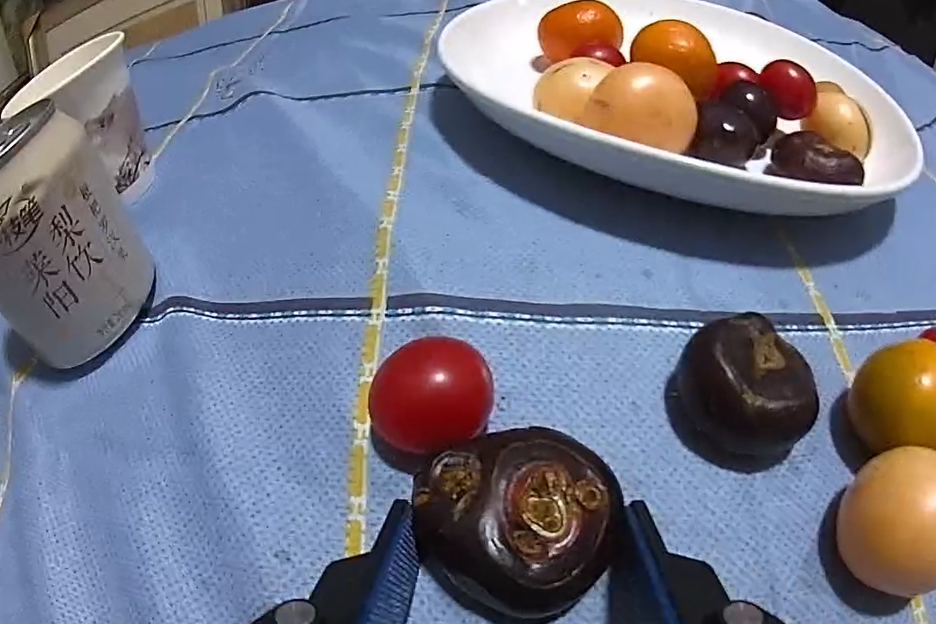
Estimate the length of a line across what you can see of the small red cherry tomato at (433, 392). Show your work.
Actual size ≈ 3.2 cm
Edge pixels: (370, 417), (491, 371)
Size in the image = √((491 - 370)² + (417 - 371)²) = 129 px
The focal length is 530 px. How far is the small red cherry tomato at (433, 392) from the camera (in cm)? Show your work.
Depth = focal length × actual size / size in the image = 530 × 3.2 / 129 = 13.1 cm
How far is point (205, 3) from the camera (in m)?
0.785
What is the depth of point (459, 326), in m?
0.161
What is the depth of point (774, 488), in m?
0.134
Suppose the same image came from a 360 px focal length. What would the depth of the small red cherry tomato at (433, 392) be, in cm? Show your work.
Depth = focal length × actual size / size in the image = 360 × 3.2 / 129 = 8.9 cm
